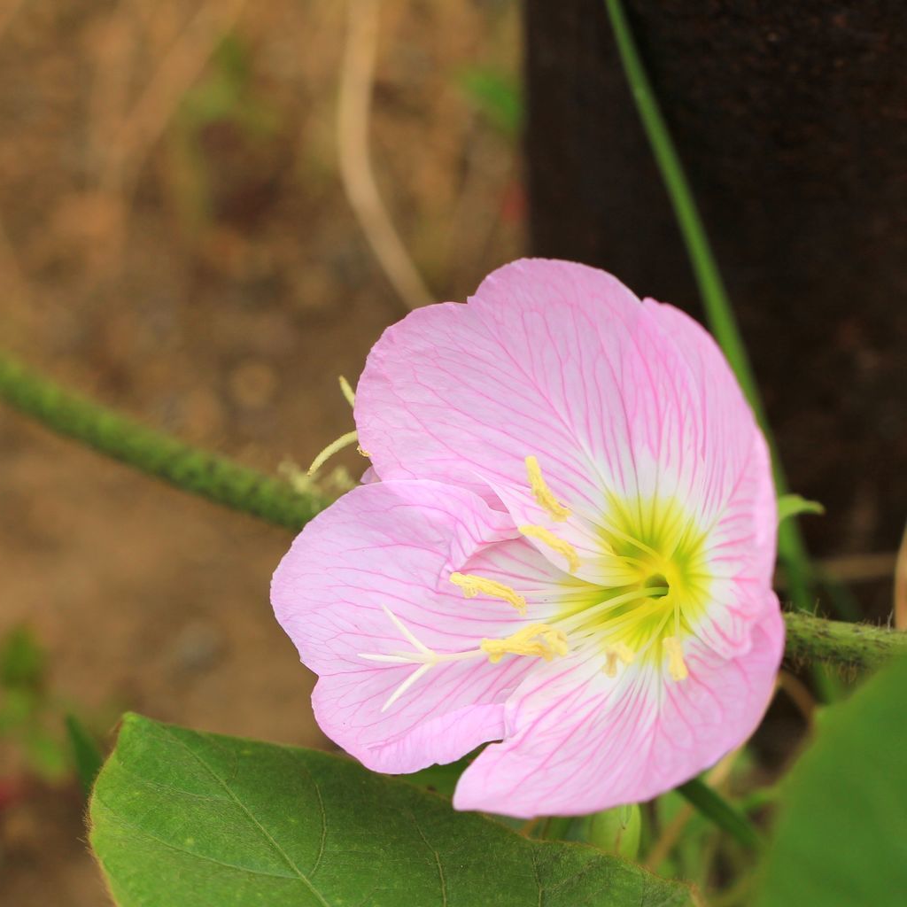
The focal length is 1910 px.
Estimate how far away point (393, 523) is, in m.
0.165
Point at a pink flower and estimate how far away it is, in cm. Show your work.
Pixel: (545, 550)
Edges: (508, 813), (585, 269)
Apparent size = √((585 - 508)² + (813 - 269)²) = 549 px
Actual size ≈ 4.7 cm
Distance = focal length · actual size / apparent size = 1910 · 4.7 / 549 = 16.4 cm
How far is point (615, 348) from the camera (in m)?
0.158
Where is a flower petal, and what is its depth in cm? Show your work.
Pixel: (531, 388)
Edges: (359, 388), (692, 391)
Apparent size = √((692 - 359)² + (391 - 388)²) = 333 px
Actual size ≈ 2.8 cm
Distance = focal length · actual size / apparent size = 1910 · 2.8 / 333 = 16.1 cm
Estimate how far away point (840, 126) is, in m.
0.198
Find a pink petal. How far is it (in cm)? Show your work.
Pixel: (620, 730)
Edges: (454, 792), (779, 662)
Apparent size = √((779 - 454)² + (792 - 662)²) = 350 px
Actual size ≈ 2.7 cm
Distance = focal length · actual size / apparent size = 1910 · 2.7 / 350 = 14.7 cm
